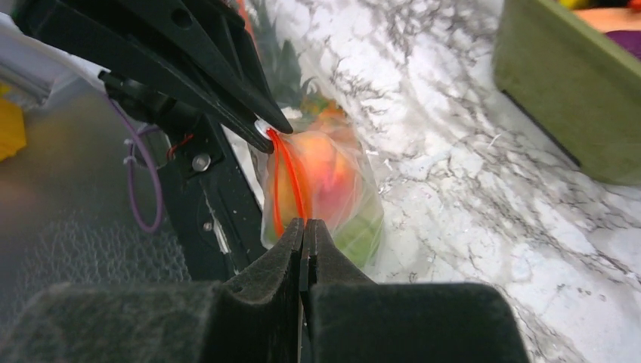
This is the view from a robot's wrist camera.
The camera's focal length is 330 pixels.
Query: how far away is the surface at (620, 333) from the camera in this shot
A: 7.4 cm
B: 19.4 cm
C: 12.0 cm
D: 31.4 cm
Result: D: 31.4 cm
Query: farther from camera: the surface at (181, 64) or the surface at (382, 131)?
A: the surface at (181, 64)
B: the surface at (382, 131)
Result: B: the surface at (382, 131)
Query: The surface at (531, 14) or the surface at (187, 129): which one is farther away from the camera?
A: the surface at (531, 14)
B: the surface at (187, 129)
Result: B: the surface at (187, 129)
